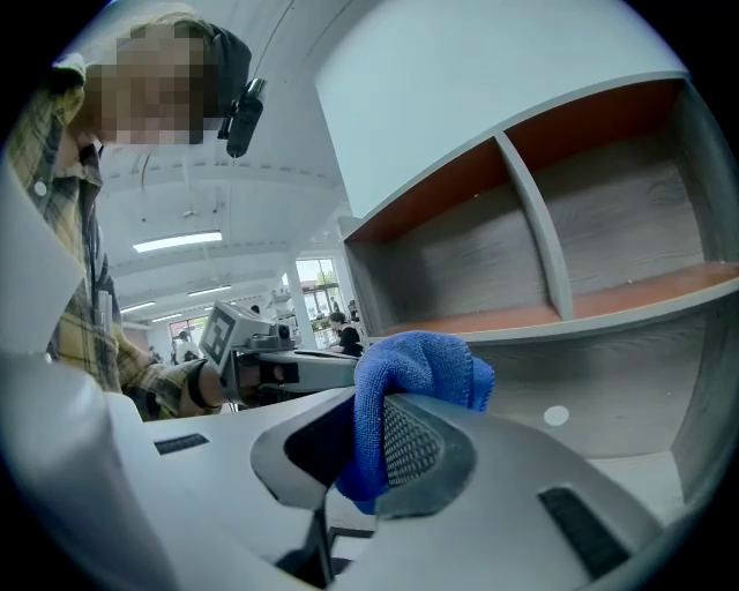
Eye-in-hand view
farther one between pixel (305,259) and pixel (281,231) - pixel (305,259)
point-to-point distance pixel (311,304)–pixel (292,256) - 1.1 metres
pixel (311,304) vs pixel (375,406) nearer camera - pixel (375,406)
pixel (305,259) distance from pixel (255,427) - 4.0 metres
farther item, pixel (485,315) vs pixel (292,256) - pixel (292,256)
distance between pixel (281,231) and pixel (375,406) - 3.5 metres
